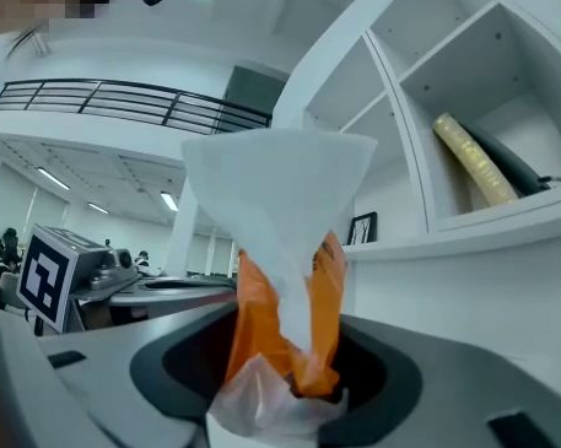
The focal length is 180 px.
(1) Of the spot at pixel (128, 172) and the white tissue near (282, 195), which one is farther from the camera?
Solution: spot at pixel (128, 172)
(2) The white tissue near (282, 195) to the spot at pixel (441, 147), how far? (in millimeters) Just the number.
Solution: 411
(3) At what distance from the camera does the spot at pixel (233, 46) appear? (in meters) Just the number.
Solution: 2.341
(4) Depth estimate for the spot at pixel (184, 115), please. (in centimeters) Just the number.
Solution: 238.8
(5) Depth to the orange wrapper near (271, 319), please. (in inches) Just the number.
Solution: 3.1
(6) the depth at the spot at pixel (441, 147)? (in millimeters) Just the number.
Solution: 288
